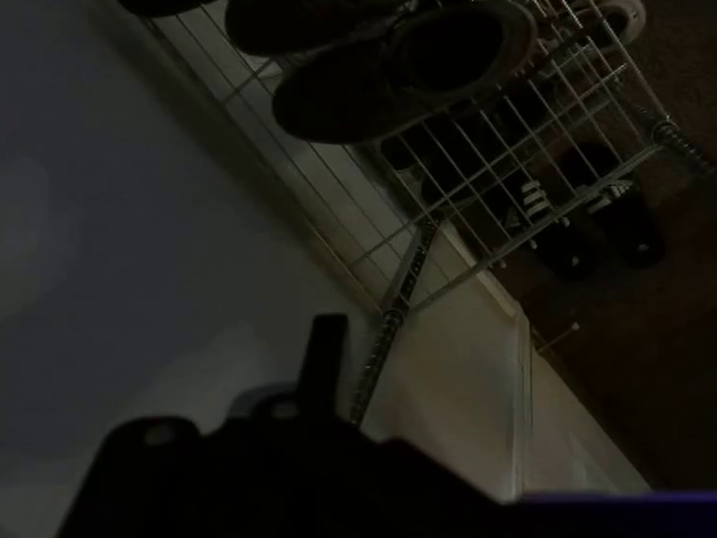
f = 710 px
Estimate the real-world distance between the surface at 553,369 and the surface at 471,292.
1.0 ft
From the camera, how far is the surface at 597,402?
5.0 ft
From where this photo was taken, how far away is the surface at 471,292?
3.9 ft
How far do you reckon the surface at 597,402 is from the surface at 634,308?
0.8 ft
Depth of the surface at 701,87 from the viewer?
4.2 ft
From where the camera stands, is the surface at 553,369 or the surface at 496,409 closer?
the surface at 496,409
